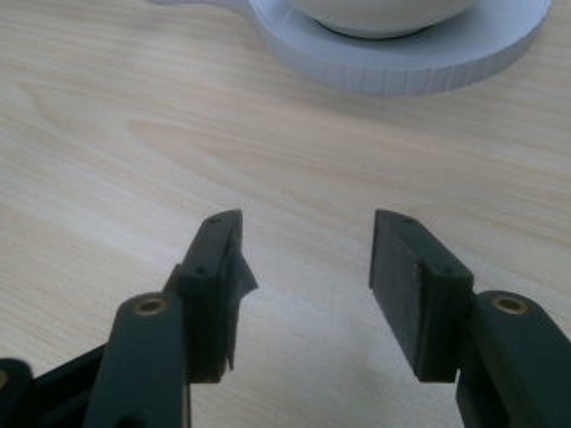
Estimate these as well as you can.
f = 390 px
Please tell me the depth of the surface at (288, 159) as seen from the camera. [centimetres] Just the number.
18.1
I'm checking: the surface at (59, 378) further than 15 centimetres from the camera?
No.
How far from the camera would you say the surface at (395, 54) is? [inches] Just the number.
7.6
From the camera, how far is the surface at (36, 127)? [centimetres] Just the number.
20.3
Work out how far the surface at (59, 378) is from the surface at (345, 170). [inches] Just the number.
5.5
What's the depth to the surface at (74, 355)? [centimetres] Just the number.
13.8
